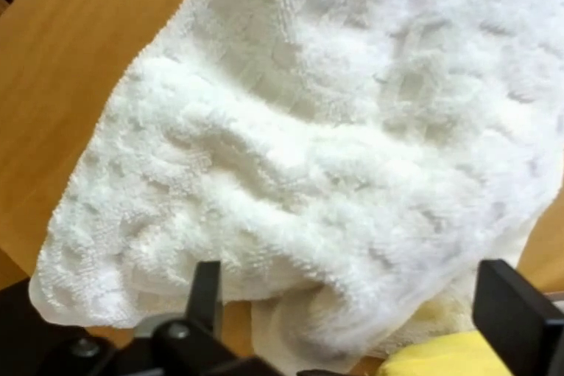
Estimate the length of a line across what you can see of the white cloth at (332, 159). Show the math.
Actual size: about 18.7 cm
Edges: (79, 159), (563, 159)
Size in the image = 563 - 79 = 484 px
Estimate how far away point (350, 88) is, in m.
0.20
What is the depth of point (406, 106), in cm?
18.4
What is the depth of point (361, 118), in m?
0.19
